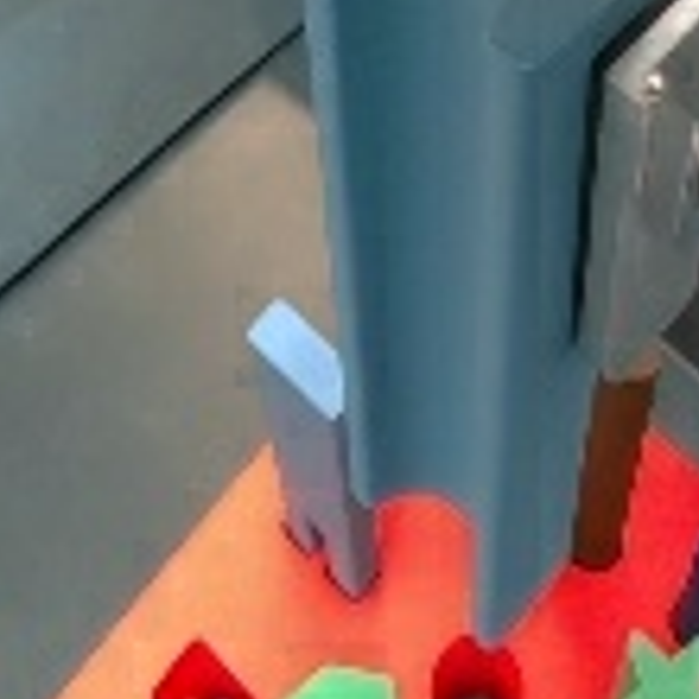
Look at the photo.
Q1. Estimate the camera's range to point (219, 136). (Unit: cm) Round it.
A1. It's about 58 cm away.

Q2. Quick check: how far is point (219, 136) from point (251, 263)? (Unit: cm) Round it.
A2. Looks like 8 cm.

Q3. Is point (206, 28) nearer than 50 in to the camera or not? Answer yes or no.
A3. yes

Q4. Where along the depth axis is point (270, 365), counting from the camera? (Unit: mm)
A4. Close to 331 mm.

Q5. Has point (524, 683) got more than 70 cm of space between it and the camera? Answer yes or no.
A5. no

